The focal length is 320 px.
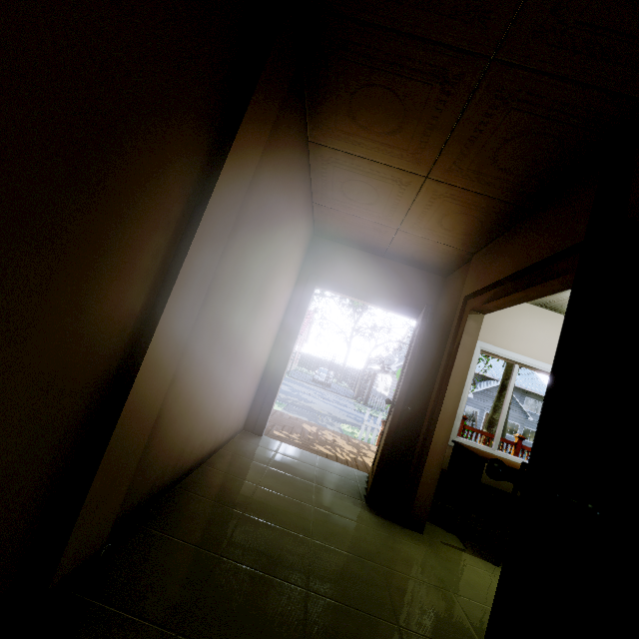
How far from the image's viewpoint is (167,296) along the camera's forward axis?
4.11 ft

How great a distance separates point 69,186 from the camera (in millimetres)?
759

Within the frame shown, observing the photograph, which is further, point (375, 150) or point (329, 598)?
point (375, 150)

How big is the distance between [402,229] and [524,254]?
1.35 m

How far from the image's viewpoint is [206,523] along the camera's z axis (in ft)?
6.42

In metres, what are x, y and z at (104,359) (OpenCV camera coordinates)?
(-0.73, 0.14, 1.08)

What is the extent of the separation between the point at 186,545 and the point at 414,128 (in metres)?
2.84

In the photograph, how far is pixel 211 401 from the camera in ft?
7.86

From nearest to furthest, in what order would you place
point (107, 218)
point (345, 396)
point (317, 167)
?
point (107, 218) → point (317, 167) → point (345, 396)

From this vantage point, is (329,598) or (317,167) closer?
(329,598)

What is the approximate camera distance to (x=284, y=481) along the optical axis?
2975 mm

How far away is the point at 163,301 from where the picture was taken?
1.25m

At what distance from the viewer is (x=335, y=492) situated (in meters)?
3.14

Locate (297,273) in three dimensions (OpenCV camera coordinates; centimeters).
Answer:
(-29, -60, 414)

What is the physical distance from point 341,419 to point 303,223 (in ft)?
41.0

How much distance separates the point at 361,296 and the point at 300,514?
2.71 meters

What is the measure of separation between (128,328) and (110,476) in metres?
0.62

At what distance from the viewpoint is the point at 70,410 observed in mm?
1007

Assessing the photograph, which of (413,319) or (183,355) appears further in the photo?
(413,319)

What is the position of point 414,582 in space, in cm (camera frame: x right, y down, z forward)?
(63, 173, 210)

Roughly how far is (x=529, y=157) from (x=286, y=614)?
2.88m

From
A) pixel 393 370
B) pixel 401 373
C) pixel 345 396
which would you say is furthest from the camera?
pixel 393 370

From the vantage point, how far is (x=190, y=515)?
1.98 meters
